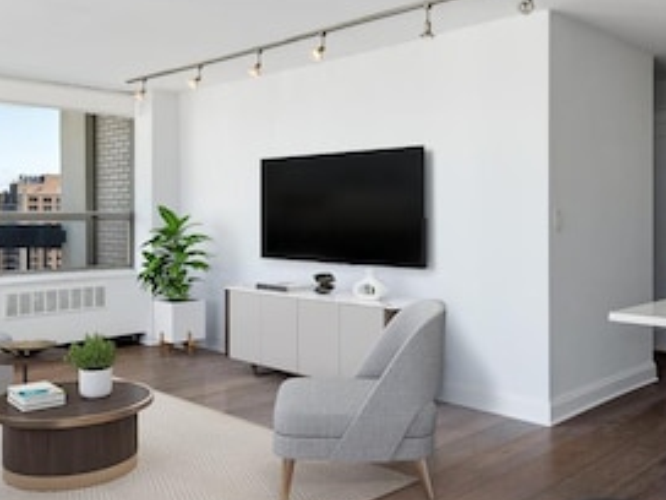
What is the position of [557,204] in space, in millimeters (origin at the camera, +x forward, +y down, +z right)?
(4320, -286, 1415)

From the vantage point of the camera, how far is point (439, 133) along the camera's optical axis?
16.0ft

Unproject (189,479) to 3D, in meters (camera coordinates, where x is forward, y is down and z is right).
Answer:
(3.64, 1.10, -0.66)

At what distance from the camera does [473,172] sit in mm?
4685

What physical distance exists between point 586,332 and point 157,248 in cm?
436

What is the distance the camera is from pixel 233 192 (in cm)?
682

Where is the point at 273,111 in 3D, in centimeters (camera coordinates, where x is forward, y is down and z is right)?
(630, -121, -48)

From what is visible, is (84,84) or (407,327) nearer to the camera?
(407,327)

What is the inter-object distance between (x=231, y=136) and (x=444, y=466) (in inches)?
161

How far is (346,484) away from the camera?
11.5 feet

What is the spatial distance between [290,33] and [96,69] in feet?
7.60

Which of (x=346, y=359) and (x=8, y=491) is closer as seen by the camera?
(x=8, y=491)

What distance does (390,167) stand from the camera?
514 centimetres

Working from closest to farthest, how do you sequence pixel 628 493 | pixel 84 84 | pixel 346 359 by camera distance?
pixel 628 493 < pixel 346 359 < pixel 84 84

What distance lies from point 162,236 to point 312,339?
2.42 metres

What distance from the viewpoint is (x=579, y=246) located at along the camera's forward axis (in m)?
4.52

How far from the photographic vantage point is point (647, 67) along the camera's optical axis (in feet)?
16.9

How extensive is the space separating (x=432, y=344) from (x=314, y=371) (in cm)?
216

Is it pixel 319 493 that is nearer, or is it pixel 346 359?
pixel 319 493

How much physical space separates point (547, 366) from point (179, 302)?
3764 mm

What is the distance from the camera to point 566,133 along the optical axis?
4381mm

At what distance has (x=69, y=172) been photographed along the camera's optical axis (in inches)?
294

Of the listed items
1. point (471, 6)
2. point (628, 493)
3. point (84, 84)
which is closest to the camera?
point (628, 493)
